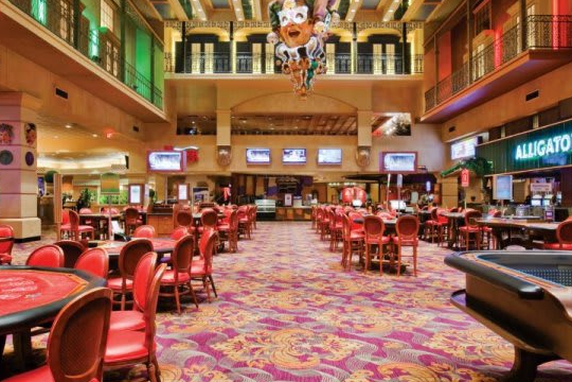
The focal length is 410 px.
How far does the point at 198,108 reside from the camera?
59.5ft

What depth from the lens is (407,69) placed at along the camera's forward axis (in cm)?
1763

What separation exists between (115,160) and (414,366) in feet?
68.5

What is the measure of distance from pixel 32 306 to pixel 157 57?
16.9 meters

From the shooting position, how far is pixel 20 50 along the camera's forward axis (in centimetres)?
909

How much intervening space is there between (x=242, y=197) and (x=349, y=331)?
15.8m

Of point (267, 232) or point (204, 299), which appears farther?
point (267, 232)

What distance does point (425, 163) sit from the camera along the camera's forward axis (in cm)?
1769

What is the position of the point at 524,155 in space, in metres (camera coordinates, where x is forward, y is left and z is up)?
(11.59, -6.81, 1.01)

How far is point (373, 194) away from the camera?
24.7 meters

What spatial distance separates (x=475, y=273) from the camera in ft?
6.86

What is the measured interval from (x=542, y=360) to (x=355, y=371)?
3.62 feet

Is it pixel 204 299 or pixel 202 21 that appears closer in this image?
pixel 204 299

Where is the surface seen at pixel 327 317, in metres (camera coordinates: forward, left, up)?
(3.92, -0.40, -1.21)

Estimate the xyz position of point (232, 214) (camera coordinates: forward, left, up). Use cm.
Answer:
(875, 113, -51)

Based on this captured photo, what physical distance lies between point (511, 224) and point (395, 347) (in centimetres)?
431

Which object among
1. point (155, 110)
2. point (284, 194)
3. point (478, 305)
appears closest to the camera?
point (478, 305)

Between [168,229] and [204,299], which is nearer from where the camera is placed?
[204,299]

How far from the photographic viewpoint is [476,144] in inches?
580

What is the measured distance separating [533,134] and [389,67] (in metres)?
8.05

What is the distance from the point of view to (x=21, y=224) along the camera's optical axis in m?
9.55

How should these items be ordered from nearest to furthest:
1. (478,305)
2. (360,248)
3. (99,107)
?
(478,305), (360,248), (99,107)

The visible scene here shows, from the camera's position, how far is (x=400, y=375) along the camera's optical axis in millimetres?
2618
